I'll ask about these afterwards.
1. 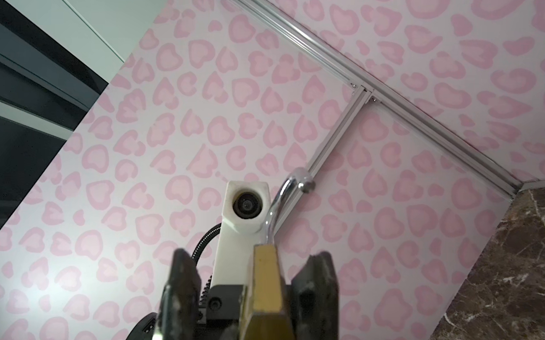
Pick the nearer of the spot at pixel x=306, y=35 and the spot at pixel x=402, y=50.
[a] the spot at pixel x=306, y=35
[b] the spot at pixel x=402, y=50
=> [b]
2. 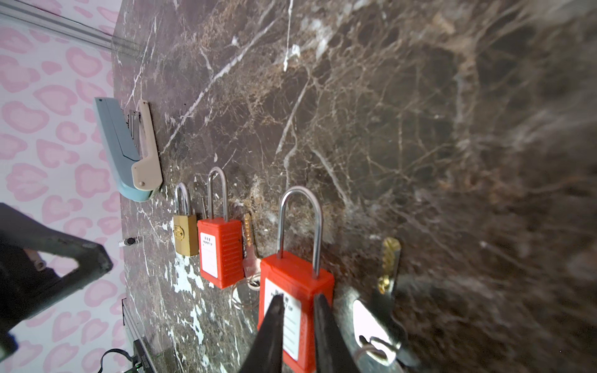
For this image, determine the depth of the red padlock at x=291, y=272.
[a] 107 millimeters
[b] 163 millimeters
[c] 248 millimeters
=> [a]
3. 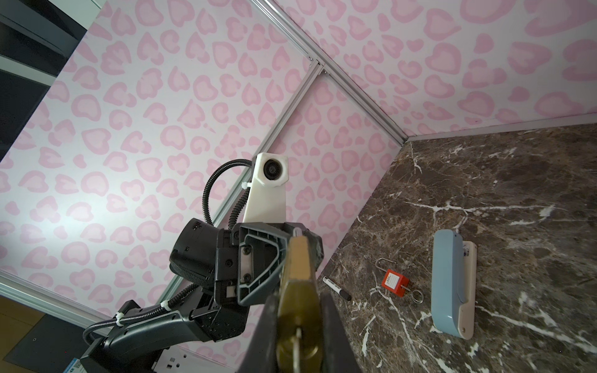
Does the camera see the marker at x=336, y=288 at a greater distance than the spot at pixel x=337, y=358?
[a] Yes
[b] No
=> [a]
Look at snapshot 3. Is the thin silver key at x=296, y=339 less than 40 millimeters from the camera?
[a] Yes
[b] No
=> [b]
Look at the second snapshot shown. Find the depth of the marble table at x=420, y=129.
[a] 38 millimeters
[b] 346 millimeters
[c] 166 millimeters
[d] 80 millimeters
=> [d]
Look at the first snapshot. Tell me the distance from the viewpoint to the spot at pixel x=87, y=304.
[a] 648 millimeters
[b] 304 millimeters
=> [a]
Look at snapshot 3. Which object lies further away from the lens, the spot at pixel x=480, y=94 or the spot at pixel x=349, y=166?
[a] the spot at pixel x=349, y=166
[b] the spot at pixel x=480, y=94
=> [a]
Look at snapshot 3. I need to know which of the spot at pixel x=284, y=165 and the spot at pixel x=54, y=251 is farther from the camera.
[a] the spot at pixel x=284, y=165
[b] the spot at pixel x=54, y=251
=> [b]
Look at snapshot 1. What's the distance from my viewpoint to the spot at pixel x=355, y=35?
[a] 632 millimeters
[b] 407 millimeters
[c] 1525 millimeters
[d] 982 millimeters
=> [a]
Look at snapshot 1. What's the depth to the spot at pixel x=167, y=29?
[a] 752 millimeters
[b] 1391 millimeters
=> [a]
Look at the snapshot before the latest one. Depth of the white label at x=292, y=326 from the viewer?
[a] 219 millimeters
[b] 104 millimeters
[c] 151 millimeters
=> [b]
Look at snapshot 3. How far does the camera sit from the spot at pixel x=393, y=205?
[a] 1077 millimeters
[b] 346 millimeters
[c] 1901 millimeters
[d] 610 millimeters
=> [d]
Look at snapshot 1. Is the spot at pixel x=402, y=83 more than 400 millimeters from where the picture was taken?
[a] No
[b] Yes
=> [b]
